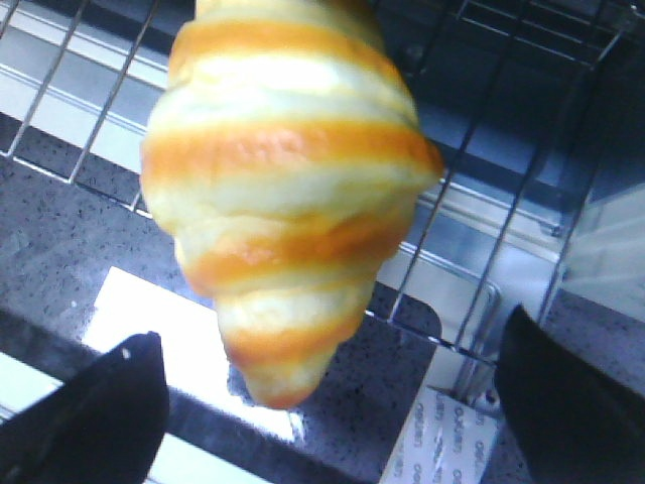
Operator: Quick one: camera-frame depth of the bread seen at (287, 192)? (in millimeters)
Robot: Depth: 117 mm.
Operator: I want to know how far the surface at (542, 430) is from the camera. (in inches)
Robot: Approximately 3.7 in.
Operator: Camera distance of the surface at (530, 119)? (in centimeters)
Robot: 21.9 cm or so.
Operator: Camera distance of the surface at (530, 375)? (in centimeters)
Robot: That's 9.8 cm.
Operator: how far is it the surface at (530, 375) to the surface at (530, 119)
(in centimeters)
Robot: It's about 15.3 cm.
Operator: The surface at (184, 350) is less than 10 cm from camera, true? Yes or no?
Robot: No.
